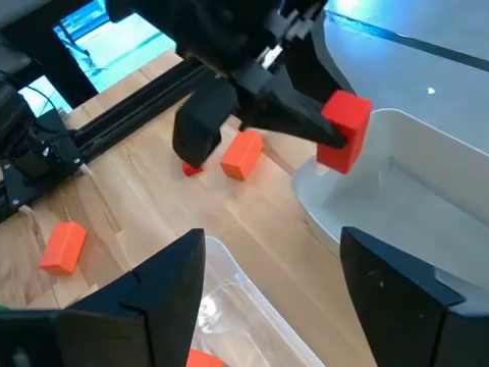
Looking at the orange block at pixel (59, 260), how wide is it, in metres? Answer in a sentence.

For the orange block at pixel (59, 260), the width is 0.039 metres.

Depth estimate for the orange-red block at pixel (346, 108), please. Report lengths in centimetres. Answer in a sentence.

The estimated depth of the orange-red block at pixel (346, 108) from the camera is 23.6 centimetres.

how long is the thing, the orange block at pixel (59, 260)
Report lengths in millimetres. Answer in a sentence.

The real-world length of the orange block at pixel (59, 260) comes to approximately 66 millimetres.

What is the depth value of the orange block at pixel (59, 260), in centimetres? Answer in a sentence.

The range from the camera to the orange block at pixel (59, 260) is 39.7 centimetres.

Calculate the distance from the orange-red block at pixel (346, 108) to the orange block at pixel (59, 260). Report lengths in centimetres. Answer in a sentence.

Going straight from the orange-red block at pixel (346, 108) to the orange block at pixel (59, 260) covers 36.8 centimetres.

